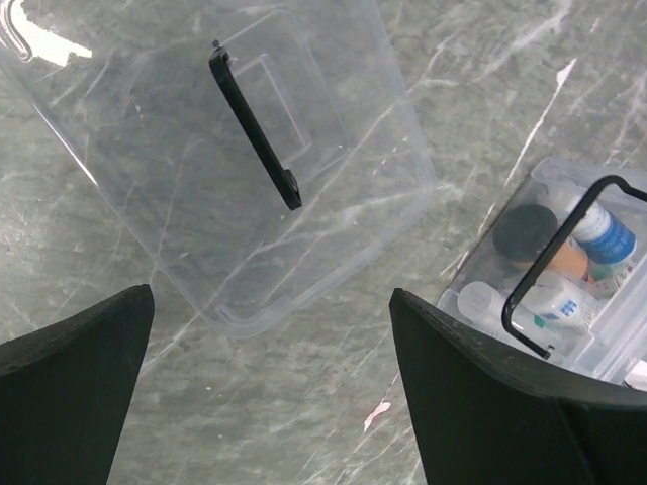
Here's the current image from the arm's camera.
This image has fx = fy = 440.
Prompt: If the thin dark handle strip near (609, 181) slides right in the image, does the sideways gap between it and the lid near (243, 138) get smaller?
Response: no

Prompt: Scanning the image right to left, which of the lid near (243, 138) or the thin dark handle strip near (609, 181) would the arm reach last?
Response: the lid

